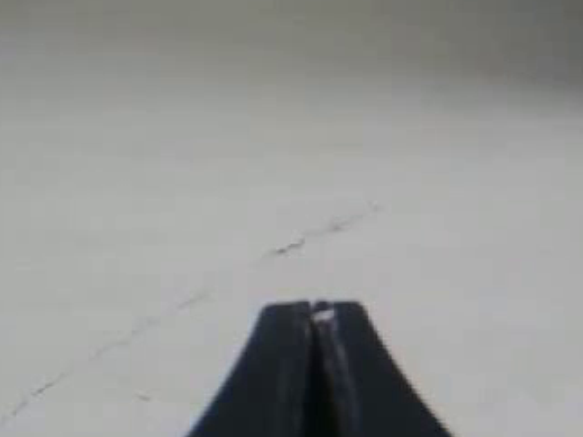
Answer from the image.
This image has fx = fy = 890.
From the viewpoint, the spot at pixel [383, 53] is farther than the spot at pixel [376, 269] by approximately 14.0 centimeters.
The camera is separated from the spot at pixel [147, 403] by 33.2 centimeters.
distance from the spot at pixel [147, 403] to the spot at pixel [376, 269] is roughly 11.0 centimeters
